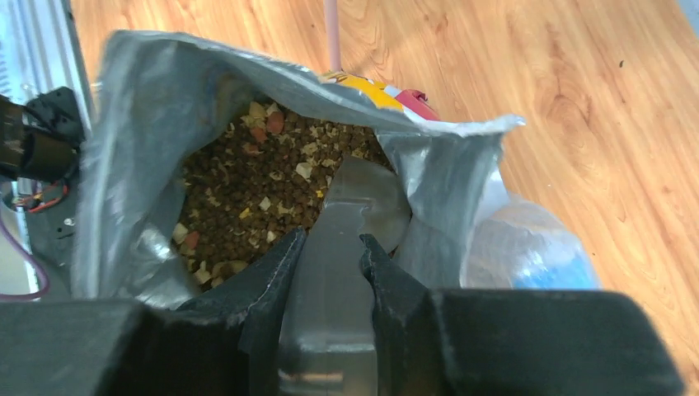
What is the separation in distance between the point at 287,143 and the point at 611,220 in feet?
1.127

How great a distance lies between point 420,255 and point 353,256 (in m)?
0.057

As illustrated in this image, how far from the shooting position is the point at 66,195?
1.486 ft

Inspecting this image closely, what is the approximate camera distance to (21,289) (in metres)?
0.453

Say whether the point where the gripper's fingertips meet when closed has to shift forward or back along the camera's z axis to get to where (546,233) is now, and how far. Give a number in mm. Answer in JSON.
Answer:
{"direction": "forward", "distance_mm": 30}

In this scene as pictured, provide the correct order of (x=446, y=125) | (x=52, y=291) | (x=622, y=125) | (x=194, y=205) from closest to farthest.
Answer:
(x=446, y=125) < (x=194, y=205) < (x=622, y=125) < (x=52, y=291)

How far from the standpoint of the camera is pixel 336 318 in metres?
0.092

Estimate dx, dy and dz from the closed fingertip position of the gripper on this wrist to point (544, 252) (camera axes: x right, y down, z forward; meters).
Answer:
(0.107, 0.011, 0.029)

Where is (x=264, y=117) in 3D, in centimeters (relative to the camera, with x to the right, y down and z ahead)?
(-6.8, -6.5, 29.3)

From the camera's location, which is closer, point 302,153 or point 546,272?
point 546,272

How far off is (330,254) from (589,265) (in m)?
0.147

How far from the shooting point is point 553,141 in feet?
1.270

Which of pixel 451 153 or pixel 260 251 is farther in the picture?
pixel 260 251

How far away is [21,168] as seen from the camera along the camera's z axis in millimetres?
386

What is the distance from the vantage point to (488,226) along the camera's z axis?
20.0 centimetres

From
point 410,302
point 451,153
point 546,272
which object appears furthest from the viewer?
point 546,272

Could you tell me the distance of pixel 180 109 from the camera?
0.166 m

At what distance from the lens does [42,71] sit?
19.46 inches

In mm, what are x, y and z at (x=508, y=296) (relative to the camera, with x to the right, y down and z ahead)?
(16, 10, 34)

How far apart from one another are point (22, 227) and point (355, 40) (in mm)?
498

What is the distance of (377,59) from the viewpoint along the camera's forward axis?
0.429 metres

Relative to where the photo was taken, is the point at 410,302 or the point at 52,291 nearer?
the point at 410,302

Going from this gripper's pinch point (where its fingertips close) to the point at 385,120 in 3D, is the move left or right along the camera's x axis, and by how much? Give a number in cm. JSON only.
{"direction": "right", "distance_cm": 2.0}

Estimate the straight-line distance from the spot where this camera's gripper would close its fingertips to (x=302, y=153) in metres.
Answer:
0.167

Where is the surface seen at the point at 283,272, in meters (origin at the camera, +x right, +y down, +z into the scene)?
(-0.018, 0.022, 0.101)

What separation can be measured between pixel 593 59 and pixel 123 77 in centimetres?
45.9

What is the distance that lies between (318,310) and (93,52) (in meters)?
0.574
